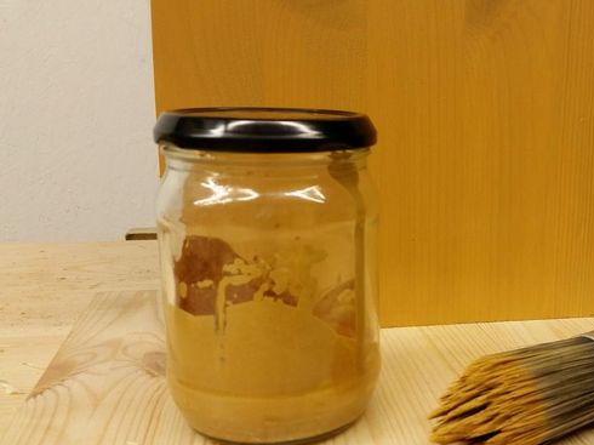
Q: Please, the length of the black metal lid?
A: 0.078 meters
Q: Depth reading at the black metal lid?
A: 0.412 meters
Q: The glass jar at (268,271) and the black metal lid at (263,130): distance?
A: 0.052 meters
